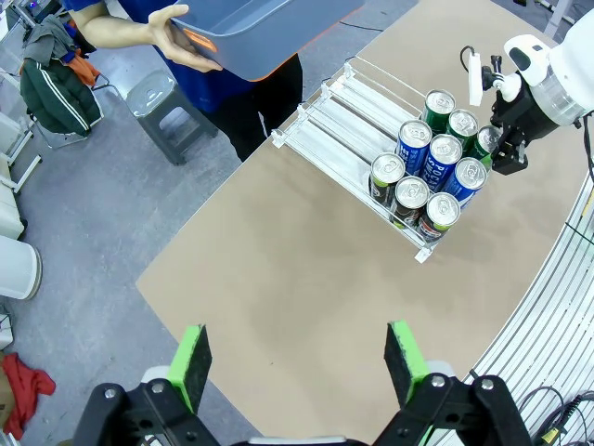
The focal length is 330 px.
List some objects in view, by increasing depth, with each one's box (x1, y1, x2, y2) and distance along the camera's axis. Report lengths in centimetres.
- blue beverage can: [442, 157, 487, 209], 44.3 cm
- green beverage can: [469, 125, 502, 169], 44.8 cm
- green beverage can: [420, 89, 456, 136], 45.9 cm
- blue beverage can: [420, 135, 462, 192], 46.0 cm
- green beverage can: [446, 109, 479, 155], 46.6 cm
- blue beverage can: [397, 120, 433, 176], 47.8 cm
- green beverage can: [369, 153, 405, 204], 48.8 cm
- white wire rack: [430, 177, 594, 445], 58.0 cm
- white wire rack: [273, 59, 441, 263], 65.4 cm
- gray plastic stool: [126, 71, 218, 165], 140.7 cm
- dark green jacket: [20, 59, 101, 136], 147.1 cm
- white trash bin: [0, 236, 42, 299], 159.9 cm

